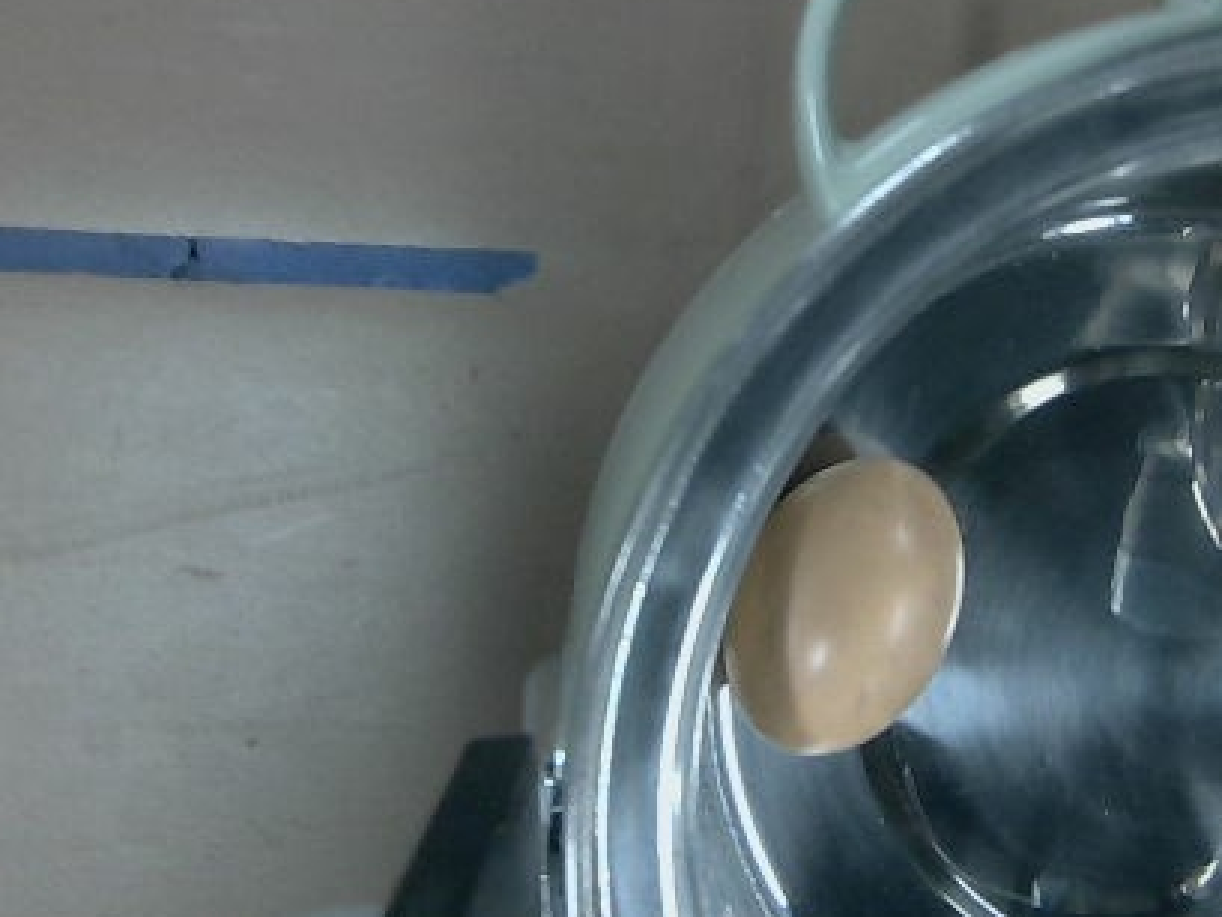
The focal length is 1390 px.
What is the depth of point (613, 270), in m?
0.330
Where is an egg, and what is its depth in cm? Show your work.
Pixel: (847, 601)
Endpoints: (799, 750), (895, 460)
Apparent size = √((895 − 799)² + (750 − 460)²) = 305 px
True size ≈ 5.8 cm
Distance from the camera = focal length × true size / apparent size = 1390 × 5.8 / 305 = 26.4 cm
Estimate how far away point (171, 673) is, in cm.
32.2
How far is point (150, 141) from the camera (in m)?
0.322
